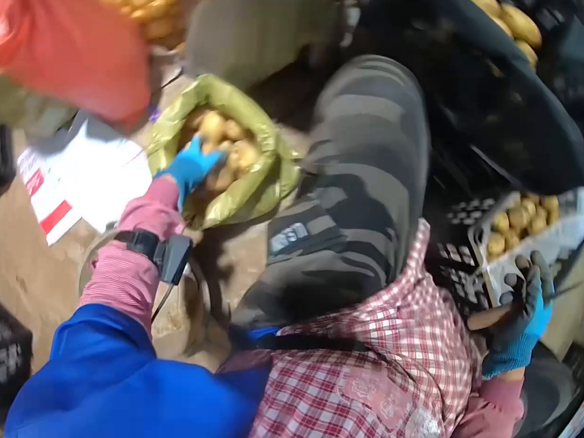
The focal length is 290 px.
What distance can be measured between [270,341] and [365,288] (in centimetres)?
16.1

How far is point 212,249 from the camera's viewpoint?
724 mm

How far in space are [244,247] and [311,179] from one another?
1.423 feet

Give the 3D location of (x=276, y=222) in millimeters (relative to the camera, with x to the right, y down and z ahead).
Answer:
(-19, 5, 366)

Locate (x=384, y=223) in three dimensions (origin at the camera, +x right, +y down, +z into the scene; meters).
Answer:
(0.104, 0.004, 0.311)

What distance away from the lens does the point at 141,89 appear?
690 mm

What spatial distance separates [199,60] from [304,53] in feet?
0.84

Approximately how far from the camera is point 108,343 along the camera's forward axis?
183mm

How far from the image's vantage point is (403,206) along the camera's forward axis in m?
0.31

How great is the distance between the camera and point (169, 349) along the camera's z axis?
0.70 meters

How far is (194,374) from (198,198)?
0.46 m

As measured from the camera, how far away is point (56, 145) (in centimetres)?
71.1

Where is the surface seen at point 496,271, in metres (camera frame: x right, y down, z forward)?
(0.529, 0.118, 0.589)

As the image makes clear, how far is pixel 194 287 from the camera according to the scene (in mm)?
724

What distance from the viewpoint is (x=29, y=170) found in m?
0.71

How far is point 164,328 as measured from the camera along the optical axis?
27.95 inches

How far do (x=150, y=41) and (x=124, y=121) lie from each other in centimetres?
25.3
